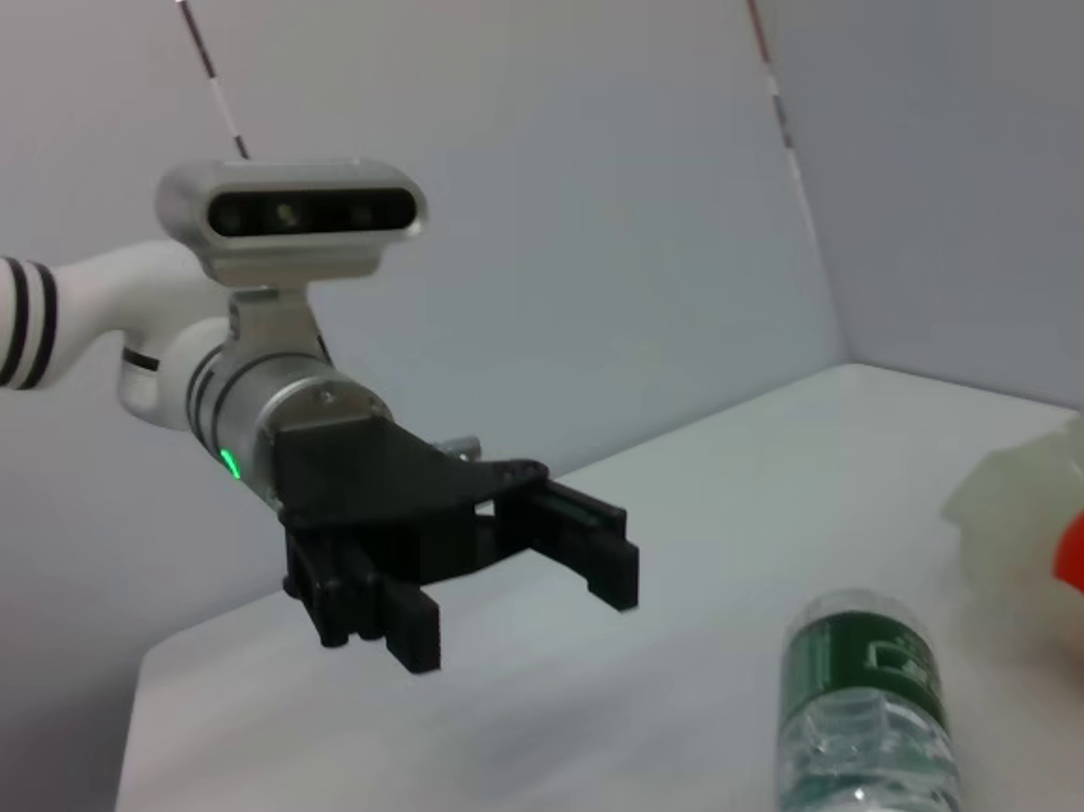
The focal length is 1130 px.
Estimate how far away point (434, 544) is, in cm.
37.0
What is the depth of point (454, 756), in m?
0.553
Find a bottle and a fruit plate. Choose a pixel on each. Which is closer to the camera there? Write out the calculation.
Bottle: at (865, 758), depth ≈ 36.1 cm
Fruit plate: at (1026, 492), depth ≈ 53.3 cm
Comparison: 36.1 < 53.3
Closer to the camera: bottle
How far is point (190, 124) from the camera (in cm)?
79.8
